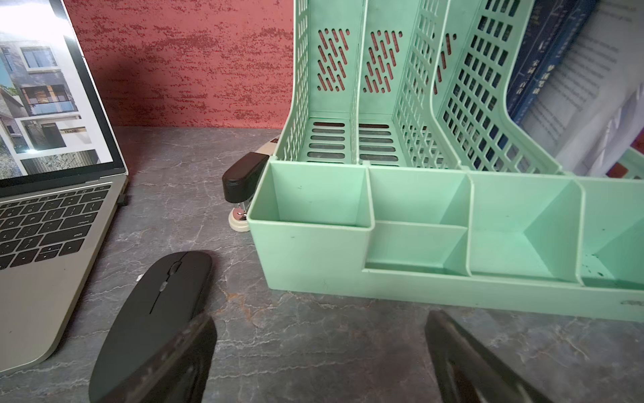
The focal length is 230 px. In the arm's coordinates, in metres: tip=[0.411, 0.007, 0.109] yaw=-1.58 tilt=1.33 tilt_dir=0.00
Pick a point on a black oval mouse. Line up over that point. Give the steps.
Black oval mouse: pixel (166, 300)
Where the gripper would land: (323, 387)
Offset right in the picture ≈ -0.123 m
Offset up in the picture ≈ 0.046 m
Picture right, in the arm's axes = (cos(yaw), sin(yaw)) = (cos(-1.58), sin(-1.58)) = (-0.009, -1.000)
Picture up, in the arm's axes = (-sin(yaw), cos(yaw)) = (1.000, -0.009)
Move = offset right × picture right + offset up × picture up = -0.123 × (-0.009, -1.000) + 0.046 × (1.000, -0.009) = (0.047, 0.123) m
Target = tip + move = (0.411, 0.007) + (0.047, 0.123) = (0.458, 0.130) m
Distance to move = √(0.047² + 0.123²) = 0.132 m
Lined up to begin with (within 0.02 m)? 0.132 ≥ 0.02, so no
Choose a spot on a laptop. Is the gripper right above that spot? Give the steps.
Laptop: pixel (63, 171)
Where the gripper would land: (323, 387)
Offset right in the picture ≈ -0.330 m
Offset up in the picture ≈ 0.196 m
Picture right, in the arm's axes = (cos(yaw), sin(yaw)) = (cos(-1.58), sin(-1.58)) = (-0.009, -1.000)
Picture up, in the arm's axes = (-sin(yaw), cos(yaw)) = (1.000, -0.009)
Move = offset right × picture right + offset up × picture up = -0.330 × (-0.009, -1.000) + 0.196 × (1.000, -0.009) = (0.199, 0.328) m
Target = tip + move = (0.411, 0.007) + (0.199, 0.328) = (0.610, 0.335) m
Distance to move = √(0.199² + 0.328²) = 0.384 m
Lined up (within 0.02 m)? 0.384 ≥ 0.02, so no
